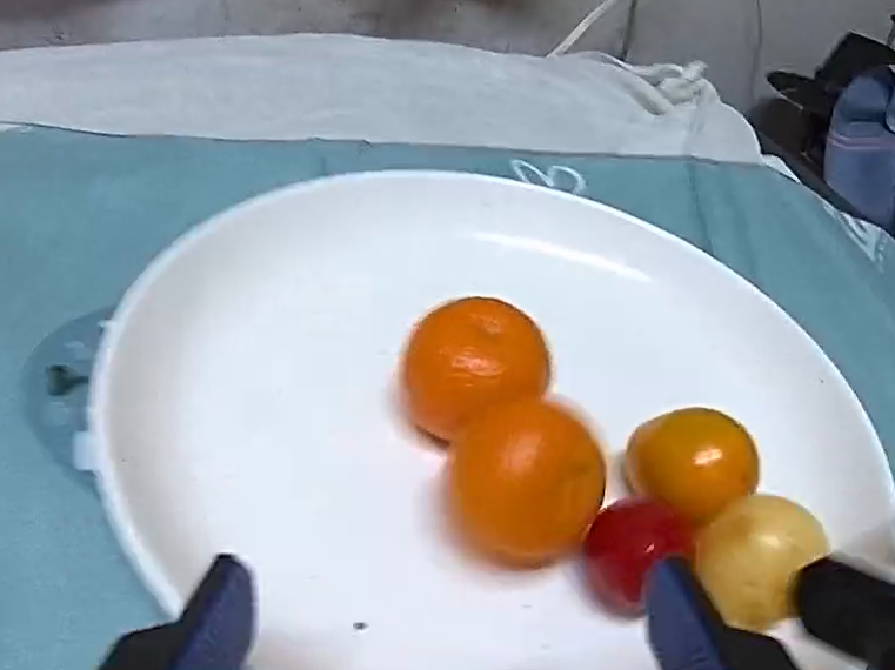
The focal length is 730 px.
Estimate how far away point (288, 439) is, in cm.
21.6
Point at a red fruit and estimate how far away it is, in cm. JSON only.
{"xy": [635, 549], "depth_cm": 17.3}
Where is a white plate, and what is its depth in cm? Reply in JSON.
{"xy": [258, 382], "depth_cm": 22.8}
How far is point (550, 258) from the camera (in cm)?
30.2
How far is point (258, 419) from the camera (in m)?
0.22
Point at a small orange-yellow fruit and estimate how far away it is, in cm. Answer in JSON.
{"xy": [693, 464], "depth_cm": 19.7}
